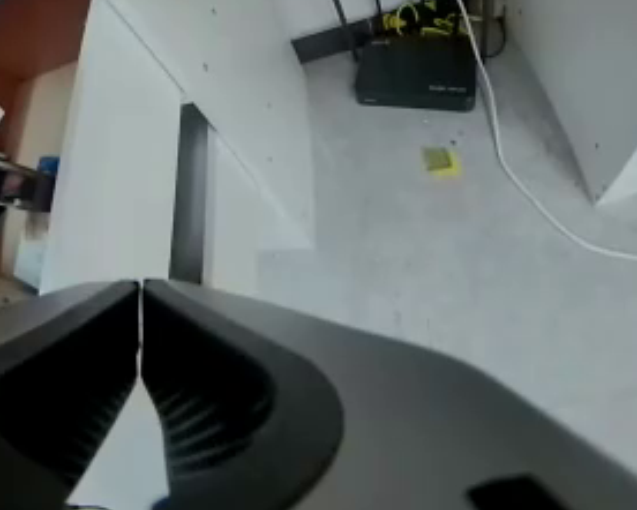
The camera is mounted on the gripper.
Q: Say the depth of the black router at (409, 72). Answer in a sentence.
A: The black router at (409, 72) is at a depth of 732 mm.
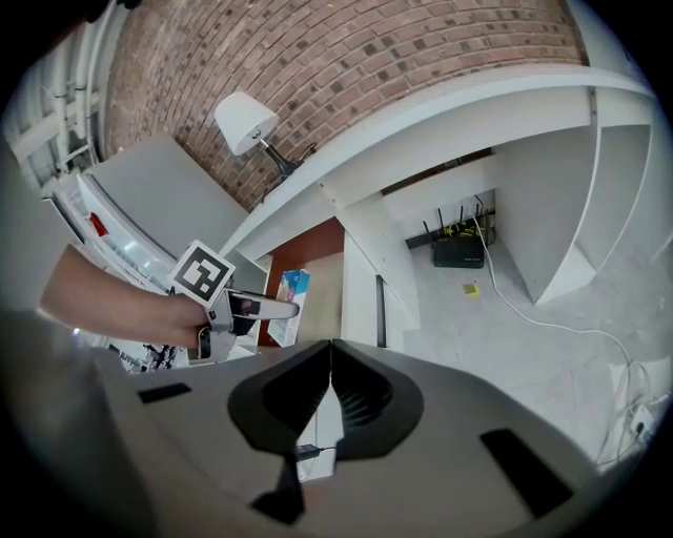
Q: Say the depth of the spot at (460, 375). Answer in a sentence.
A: The spot at (460, 375) is at a depth of 52 mm.
